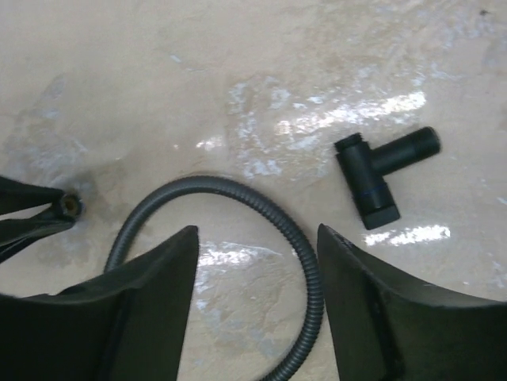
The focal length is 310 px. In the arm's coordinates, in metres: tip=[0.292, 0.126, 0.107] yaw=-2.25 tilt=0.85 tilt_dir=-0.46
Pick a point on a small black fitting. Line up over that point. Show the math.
Small black fitting: pixel (363, 164)
Spot straight below the gripper: (284, 213)
Error right in the picture ≈ 0.053 m
Error up in the picture ≈ 0.035 m
Picture right, in the arm's axes = (cos(yaw), sin(yaw)) = (cos(-2.25), sin(-2.25)) = (-0.628, -0.778)
Picture up, in the arm's axes = (-sin(yaw), cos(yaw)) = (0.778, -0.628)
Move = error right * picture right + error up * picture up = 0.053 * (-0.628, -0.778) + 0.035 * (0.778, -0.628) = (-0.006, -0.063) m
New position = tip + move = (0.292, 0.126) + (-0.006, -0.063) = (0.286, 0.063) m
Length of the move = sqrt((-0.006)^2 + (-0.063)^2) = 0.063 m
Lined up before the move (within 0.02 m)? 0.063 >= 0.02, so no
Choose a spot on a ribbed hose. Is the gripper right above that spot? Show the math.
Ribbed hose: pixel (196, 184)
Spot straight below the gripper: (284, 213)
Error right in the picture ≈ -0.069 m
Error up in the picture ≈ 0.022 m
Picture right, in the arm's axes = (cos(yaw), sin(yaw)) = (cos(-2.25), sin(-2.25)) = (-0.628, -0.778)
Picture up, in the arm's axes = (-sin(yaw), cos(yaw)) = (0.778, -0.628)
Move = error right * picture right + error up * picture up = -0.069 * (-0.628, -0.778) + 0.022 * (0.778, -0.628) = (0.060, 0.040) m
New position = tip + move = (0.292, 0.126) + (0.060, 0.040) = (0.352, 0.166) m
Length of the move = sqrt(0.060^2 + 0.040^2) = 0.072 m
Lined up (within 0.02 m)? 0.072 >= 0.02, so no
